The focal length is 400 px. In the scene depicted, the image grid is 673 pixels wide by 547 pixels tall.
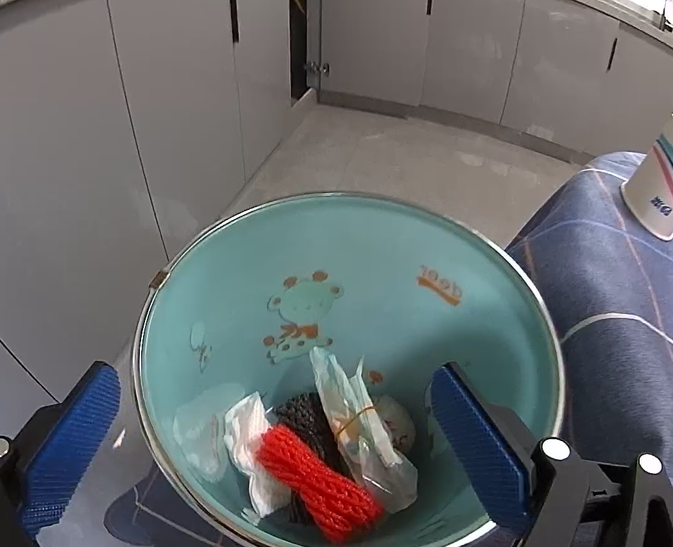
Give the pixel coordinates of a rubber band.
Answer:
(358, 414)

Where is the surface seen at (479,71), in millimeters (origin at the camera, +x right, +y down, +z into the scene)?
(627, -820, 1427)

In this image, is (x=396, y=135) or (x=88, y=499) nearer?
(x=88, y=499)

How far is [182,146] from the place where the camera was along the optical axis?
0.742m

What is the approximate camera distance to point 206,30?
677mm

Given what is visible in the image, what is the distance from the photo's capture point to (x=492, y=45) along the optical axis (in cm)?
132.9

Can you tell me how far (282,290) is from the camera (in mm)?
299

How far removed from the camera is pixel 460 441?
9.3 centimetres

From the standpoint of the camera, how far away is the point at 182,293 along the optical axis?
21.2 cm

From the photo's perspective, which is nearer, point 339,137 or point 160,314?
point 160,314

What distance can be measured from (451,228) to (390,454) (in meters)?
0.154

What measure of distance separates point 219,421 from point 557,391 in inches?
9.18

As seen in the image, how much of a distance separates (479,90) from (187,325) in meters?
1.656

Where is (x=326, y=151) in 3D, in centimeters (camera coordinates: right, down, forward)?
(-2.9, -45.4, 143.1)

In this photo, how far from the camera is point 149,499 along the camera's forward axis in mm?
302

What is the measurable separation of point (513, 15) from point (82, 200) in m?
1.588

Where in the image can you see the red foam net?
(315,484)

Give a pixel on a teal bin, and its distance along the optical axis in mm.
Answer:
(402, 246), 274 mm

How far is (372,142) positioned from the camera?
4.947 feet

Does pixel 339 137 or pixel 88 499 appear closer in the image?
pixel 88 499
